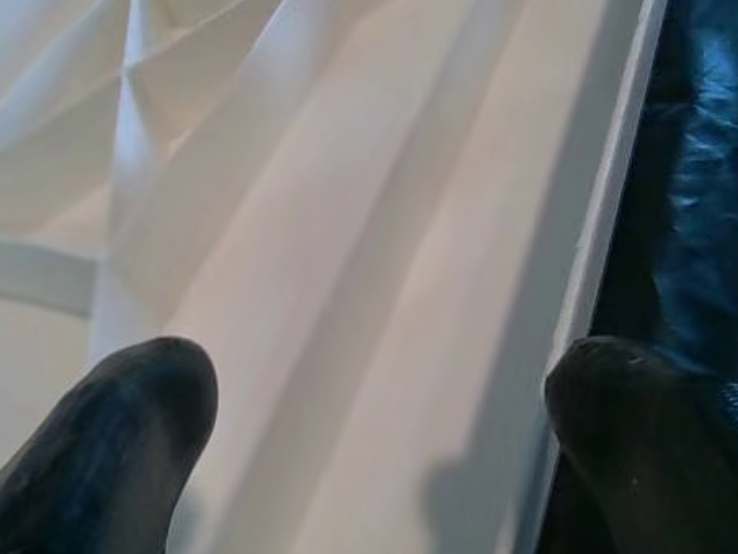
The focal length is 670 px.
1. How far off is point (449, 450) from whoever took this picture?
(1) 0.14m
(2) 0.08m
1
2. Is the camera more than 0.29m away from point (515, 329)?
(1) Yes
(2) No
2
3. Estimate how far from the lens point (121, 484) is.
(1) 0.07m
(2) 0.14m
1
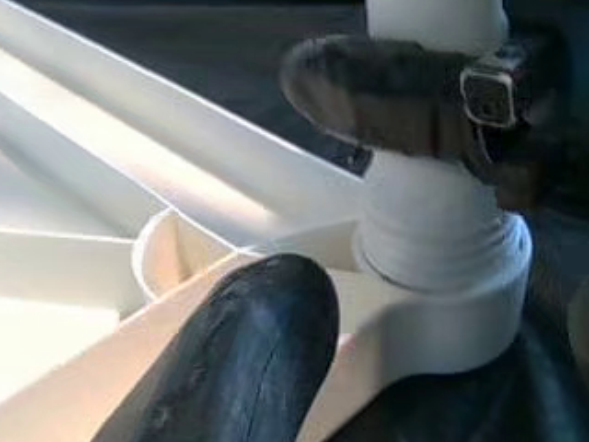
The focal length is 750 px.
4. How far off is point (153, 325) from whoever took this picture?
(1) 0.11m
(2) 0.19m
2
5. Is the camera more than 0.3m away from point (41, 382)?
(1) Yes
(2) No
2
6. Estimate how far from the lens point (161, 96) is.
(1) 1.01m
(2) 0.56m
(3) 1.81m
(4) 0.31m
4
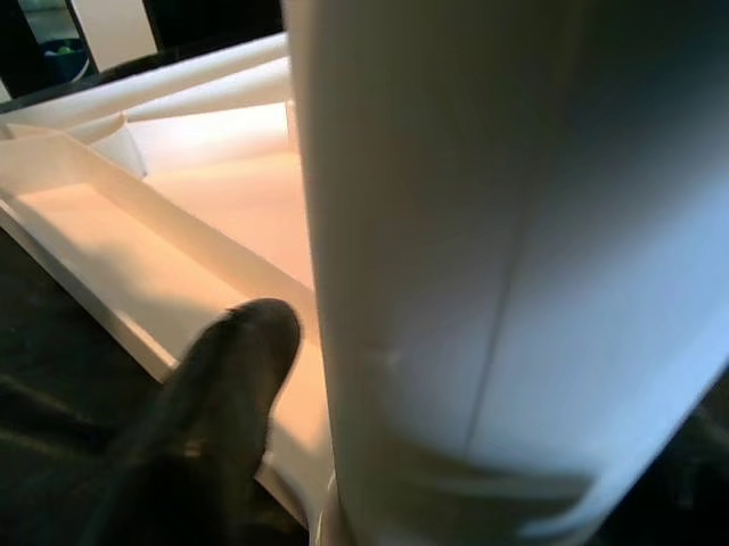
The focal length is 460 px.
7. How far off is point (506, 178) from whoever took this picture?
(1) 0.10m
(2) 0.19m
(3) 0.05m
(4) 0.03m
3
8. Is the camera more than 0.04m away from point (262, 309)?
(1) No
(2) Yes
2
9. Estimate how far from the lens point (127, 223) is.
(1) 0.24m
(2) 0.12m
1
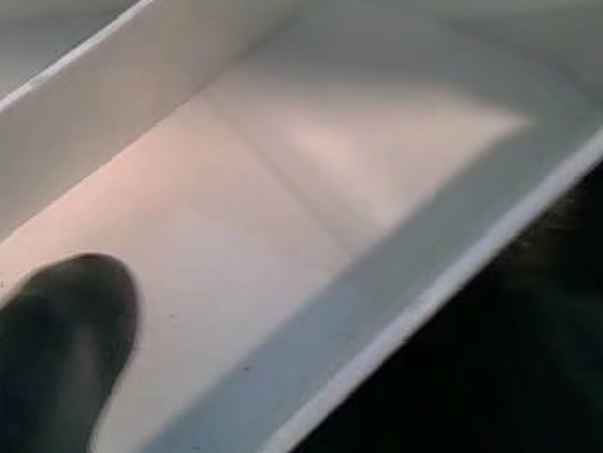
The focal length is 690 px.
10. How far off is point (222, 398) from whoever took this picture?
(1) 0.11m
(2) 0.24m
1
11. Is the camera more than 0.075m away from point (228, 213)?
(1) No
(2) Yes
2
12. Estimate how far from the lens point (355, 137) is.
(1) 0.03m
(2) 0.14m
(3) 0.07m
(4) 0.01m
2
